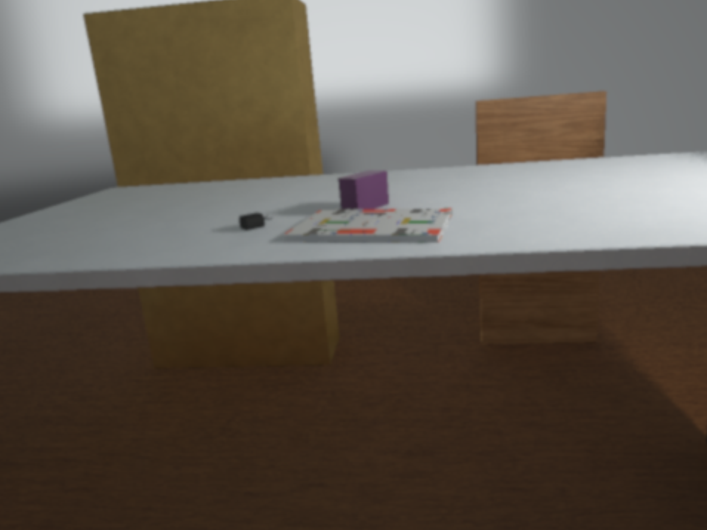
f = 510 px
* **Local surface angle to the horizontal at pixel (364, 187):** 90°
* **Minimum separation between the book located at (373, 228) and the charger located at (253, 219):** 6.6 centimetres
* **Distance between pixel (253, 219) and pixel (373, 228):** 22.6 centimetres
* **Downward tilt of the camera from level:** 19°
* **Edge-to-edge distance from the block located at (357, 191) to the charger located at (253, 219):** 13.0 centimetres
